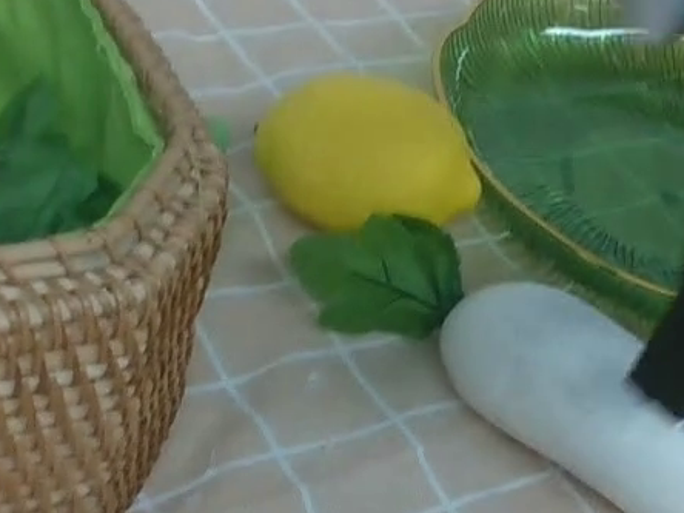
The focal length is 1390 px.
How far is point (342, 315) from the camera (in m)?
0.536
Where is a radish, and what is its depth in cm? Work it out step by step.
Pixel: (539, 356)
Edge pixels: (495, 425), (575, 296)
Size in the image = sqrt((575 - 495)^2 + (425 - 296)^2) = 152 px
Actual size: about 5.9 cm
Depth = focal length * actual size / size in the image = 1390 * 5.9 / 152 = 54.0 cm
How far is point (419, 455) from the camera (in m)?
0.514
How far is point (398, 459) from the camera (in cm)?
51.0
